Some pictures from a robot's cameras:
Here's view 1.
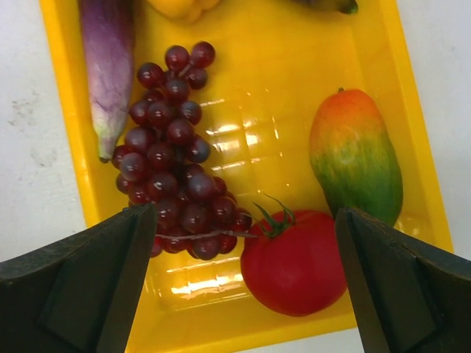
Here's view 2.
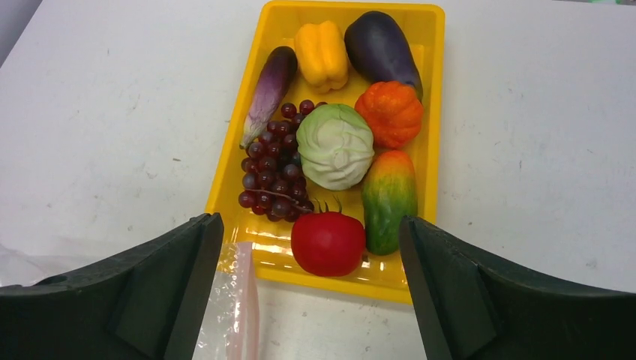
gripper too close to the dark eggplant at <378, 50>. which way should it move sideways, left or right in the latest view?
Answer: Left
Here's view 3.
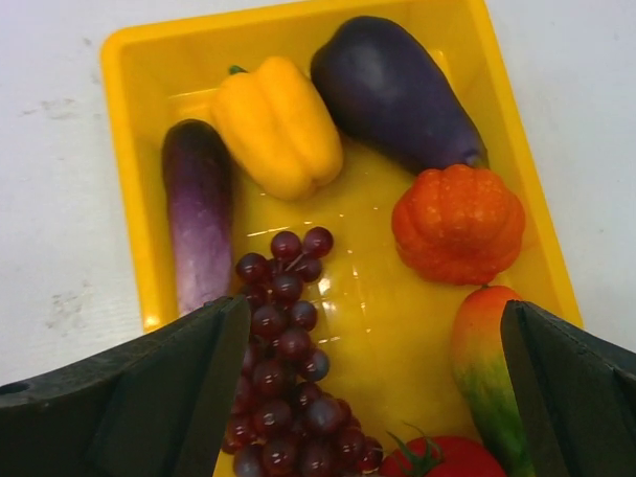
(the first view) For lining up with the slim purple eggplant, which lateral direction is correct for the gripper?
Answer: Left
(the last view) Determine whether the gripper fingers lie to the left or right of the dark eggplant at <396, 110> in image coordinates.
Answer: Left
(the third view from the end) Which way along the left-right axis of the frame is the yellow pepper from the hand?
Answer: Left
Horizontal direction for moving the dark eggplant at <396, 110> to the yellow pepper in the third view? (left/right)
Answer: Left
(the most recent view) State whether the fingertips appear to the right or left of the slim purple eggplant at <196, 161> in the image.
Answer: Right
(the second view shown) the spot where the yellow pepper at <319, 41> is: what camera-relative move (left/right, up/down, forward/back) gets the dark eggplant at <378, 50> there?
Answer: Left: 0.07 m, then up: 0.01 m, then forward: 0.01 m
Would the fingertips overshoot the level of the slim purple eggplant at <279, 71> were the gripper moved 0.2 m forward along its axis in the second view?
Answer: No
